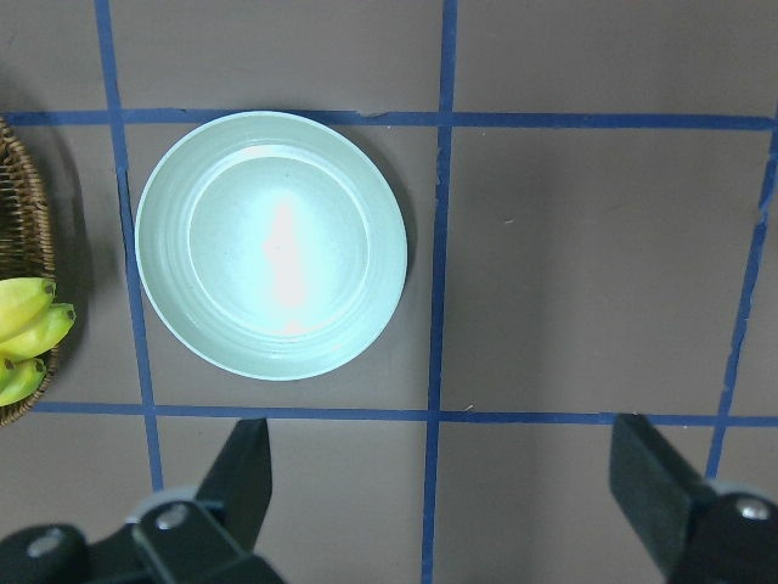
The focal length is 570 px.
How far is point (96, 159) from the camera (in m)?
0.419
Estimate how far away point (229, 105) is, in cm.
40.7
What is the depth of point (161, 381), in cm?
47.1
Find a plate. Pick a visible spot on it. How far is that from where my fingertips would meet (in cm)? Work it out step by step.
Where the fingertips would meet: at (439, 428), depth: about 15.9 cm
Plate: at (271, 246), depth: about 43.0 cm
Forward = object depth - fingertip depth = 43.0 - 15.9 = 27.1 cm
Right of the fingertips: about -10.7 cm
Down from the fingertips: about -7.2 cm
Total distance = sqrt(forward^2 + right^2 + down^2) = sqrt(27.1^2 + (-10.7)^2 + (-7.2)^2) = 30.0 cm
